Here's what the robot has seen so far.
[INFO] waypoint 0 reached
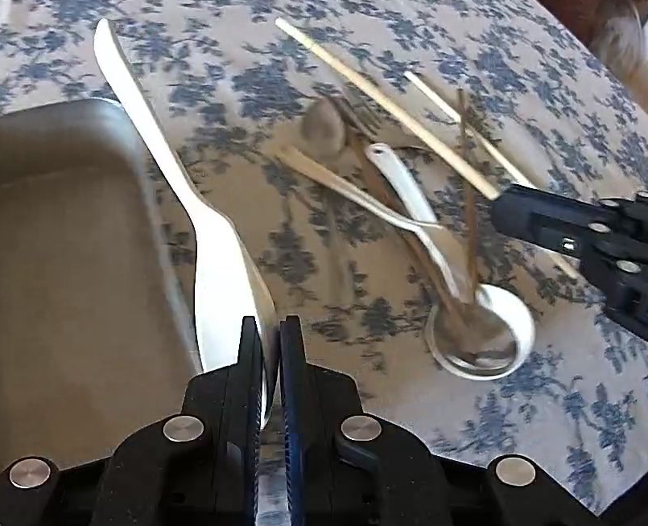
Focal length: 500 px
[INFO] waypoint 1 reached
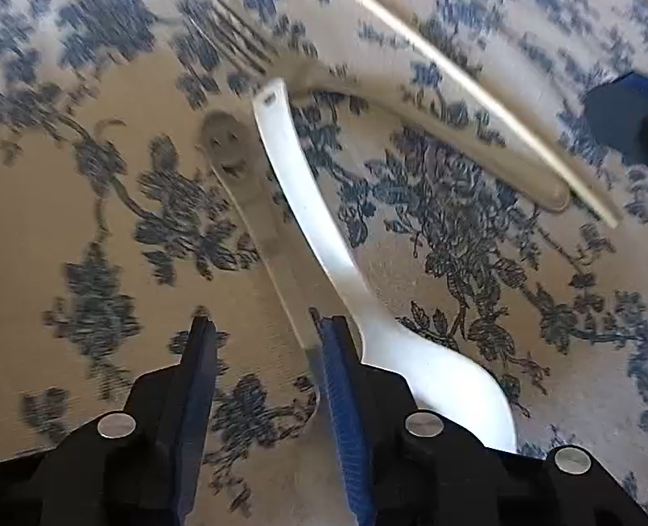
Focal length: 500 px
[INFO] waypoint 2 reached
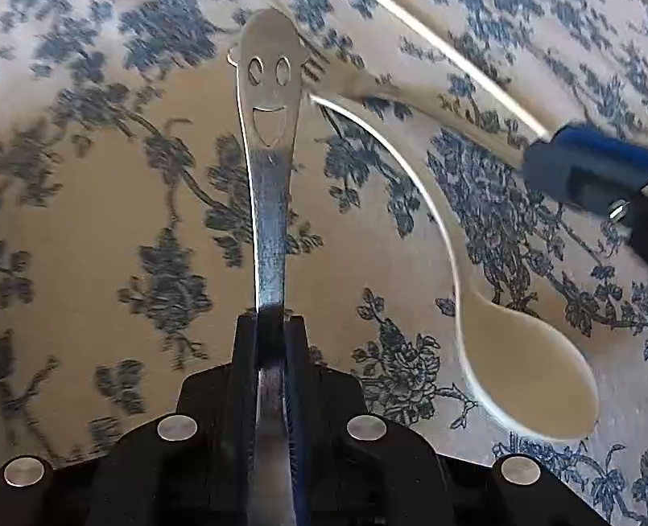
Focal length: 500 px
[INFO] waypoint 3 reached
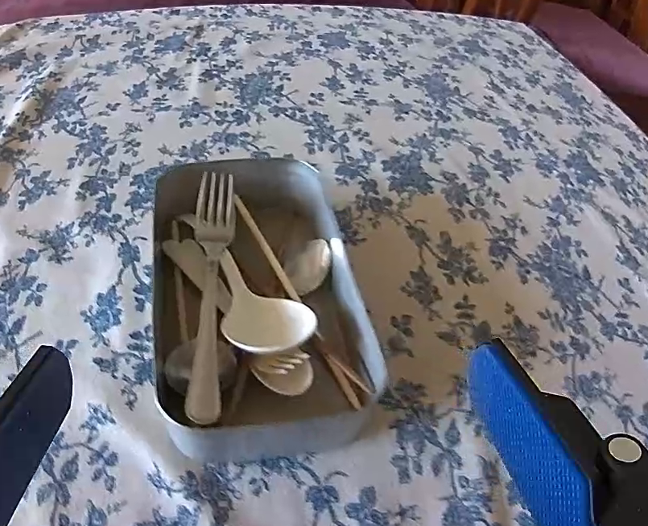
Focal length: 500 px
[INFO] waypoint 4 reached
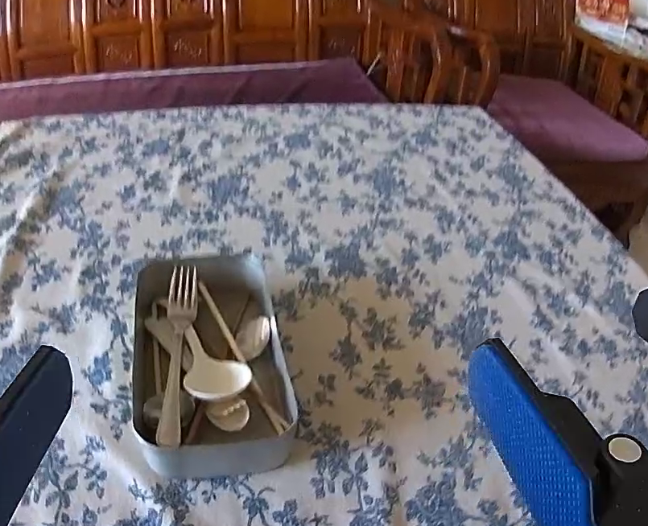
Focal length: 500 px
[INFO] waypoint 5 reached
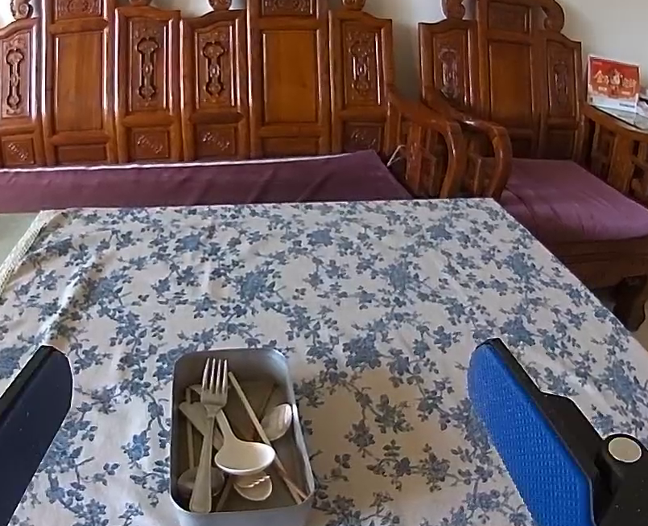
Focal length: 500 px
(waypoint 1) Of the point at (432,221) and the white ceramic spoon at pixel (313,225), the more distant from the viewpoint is the point at (432,221).
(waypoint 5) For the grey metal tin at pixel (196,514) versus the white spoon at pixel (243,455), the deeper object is the white spoon.
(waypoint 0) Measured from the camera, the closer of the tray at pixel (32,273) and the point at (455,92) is the tray at pixel (32,273).
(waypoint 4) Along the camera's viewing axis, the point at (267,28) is 1399 millimetres out.
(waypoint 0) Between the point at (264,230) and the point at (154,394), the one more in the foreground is the point at (154,394).
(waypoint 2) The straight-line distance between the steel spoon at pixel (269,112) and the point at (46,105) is 144 millimetres.
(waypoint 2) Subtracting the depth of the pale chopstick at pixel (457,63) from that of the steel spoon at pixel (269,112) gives -133 millimetres.
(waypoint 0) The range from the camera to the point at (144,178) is 274 millimetres.
